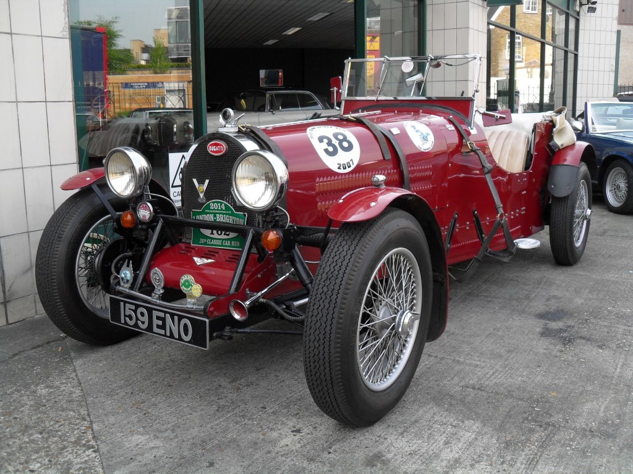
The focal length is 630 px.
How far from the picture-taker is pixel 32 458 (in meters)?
2.64

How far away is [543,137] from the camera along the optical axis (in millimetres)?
5328

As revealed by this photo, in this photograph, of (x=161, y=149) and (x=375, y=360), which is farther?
(x=161, y=149)

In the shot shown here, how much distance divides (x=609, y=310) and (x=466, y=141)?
5.05 feet

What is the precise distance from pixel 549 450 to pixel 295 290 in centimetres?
143

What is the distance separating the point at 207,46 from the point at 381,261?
76.9ft

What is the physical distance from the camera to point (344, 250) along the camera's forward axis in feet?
8.78

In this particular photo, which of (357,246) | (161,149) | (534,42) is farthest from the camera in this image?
(534,42)

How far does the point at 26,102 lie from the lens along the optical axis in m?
4.19

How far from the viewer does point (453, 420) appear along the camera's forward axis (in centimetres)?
290

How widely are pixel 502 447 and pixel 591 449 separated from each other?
0.36 metres

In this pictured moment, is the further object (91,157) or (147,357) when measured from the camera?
(91,157)

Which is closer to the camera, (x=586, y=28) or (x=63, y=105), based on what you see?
(x=63, y=105)

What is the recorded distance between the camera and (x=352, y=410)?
2.65 meters

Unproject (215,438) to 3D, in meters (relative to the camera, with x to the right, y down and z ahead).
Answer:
(-0.44, 0.88, 2.78)

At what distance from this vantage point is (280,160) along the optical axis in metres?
2.94

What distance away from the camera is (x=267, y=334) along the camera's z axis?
410 cm

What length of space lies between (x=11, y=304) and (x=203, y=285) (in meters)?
1.77

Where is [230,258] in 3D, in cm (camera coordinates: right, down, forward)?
(-45, 11, 332)

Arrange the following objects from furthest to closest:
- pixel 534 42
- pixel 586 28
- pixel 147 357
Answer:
pixel 586 28
pixel 534 42
pixel 147 357

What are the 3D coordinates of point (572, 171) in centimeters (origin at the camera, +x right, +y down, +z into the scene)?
(213, -54, 530)

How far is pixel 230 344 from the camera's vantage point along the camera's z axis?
3881 mm

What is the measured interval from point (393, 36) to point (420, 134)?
224 inches
